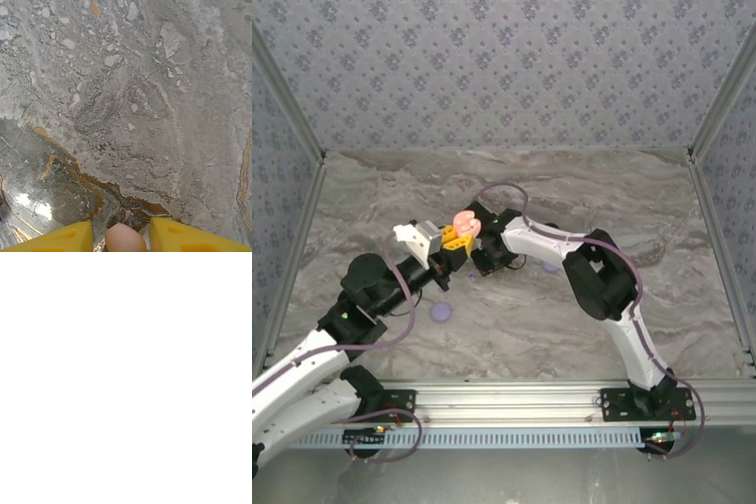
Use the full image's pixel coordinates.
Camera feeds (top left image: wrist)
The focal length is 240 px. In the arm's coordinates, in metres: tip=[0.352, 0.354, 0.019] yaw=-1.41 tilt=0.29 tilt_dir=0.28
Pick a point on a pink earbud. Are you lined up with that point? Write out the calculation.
Pink earbud: pixel (123, 245)
Spot straight below the gripper: (120, 230)
Error right in the picture ≈ 0.001 m
Error up in the picture ≈ 0.001 m
Picture right, in the arm's axes = (cos(yaw), sin(yaw)) = (cos(-1.41), sin(-1.41)) = (0.160, -0.987)
Picture up, in the arm's axes = (-sin(yaw), cos(yaw)) = (0.987, 0.160)
Move = error right · picture right + error up · picture up = 0.001 · (0.160, -0.987) + 0.001 · (0.987, 0.160) = (0.001, -0.001) m
Goal = tip + move = (0.352, 0.354) + (0.001, -0.001) = (0.353, 0.353) m
Distance to move = √(0.001² + (-0.001)²) = 0.001 m
Lined up (within 0.02 m)? 0.001 < 0.02, so yes
